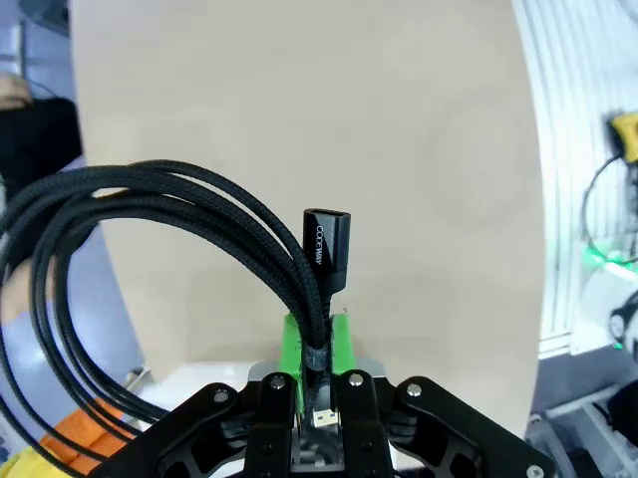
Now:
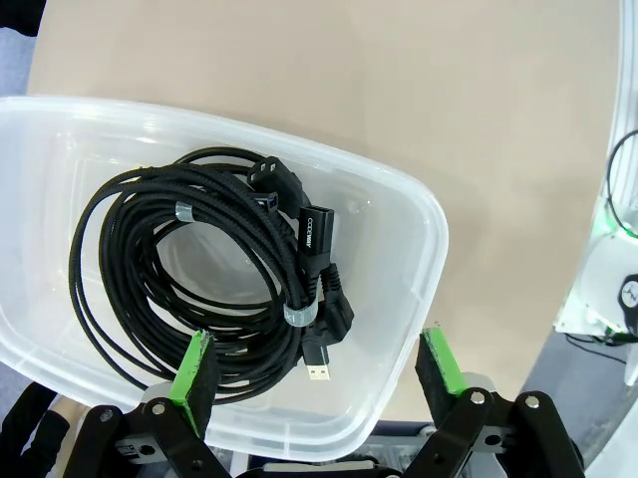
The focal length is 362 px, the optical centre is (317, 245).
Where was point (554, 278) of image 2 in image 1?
[522, 358]
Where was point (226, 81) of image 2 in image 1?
[264, 328]
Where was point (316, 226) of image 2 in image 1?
moved
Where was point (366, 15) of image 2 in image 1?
hidden
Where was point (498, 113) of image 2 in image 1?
[438, 285]
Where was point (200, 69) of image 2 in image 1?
[246, 324]
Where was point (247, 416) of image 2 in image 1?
out of view
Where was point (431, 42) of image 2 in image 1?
[375, 263]
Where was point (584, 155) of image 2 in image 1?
[522, 274]
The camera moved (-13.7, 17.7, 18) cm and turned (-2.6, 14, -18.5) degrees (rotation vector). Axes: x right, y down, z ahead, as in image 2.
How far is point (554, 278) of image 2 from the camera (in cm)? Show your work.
Match in image 1: (522, 358)
Lens distortion: too large to triangulate
Depth by eye ≈ 33.1 cm
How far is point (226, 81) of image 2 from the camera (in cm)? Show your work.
Match in image 1: (264, 328)
Lens distortion: too large to triangulate
Depth by eye ≈ 26.4 cm
